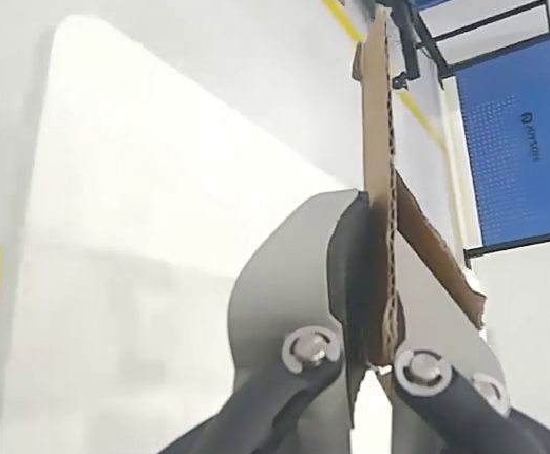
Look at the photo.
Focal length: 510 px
(1) In this picture, how far from the camera is the spot at [332, 93], in cm?
Solution: 210.8 cm
(2) Let me know the depth of the spot at [107, 330]. In cm, please.
Solution: 27.1 cm
(3) Give the depth of the spot at [195, 310] relative to the camera. In cm, please.
Solution: 32.7 cm
(4) Determine whether the spot at [501, 264] is positioned at a distance of less than 200 cm from the camera. Answer yes or no.
Solution: no
(5) Determine whether the spot at [197, 186] is positioned farther from the camera than the spot at [72, 277]. Answer yes or no.
Solution: yes
(6) In this picture, how far from the camera is the spot at [348, 92], in cm?
Solution: 226.2 cm
(7) need distance the spot at [107, 330] to the spot at [348, 92]
In cm, please.
Solution: 213.6 cm
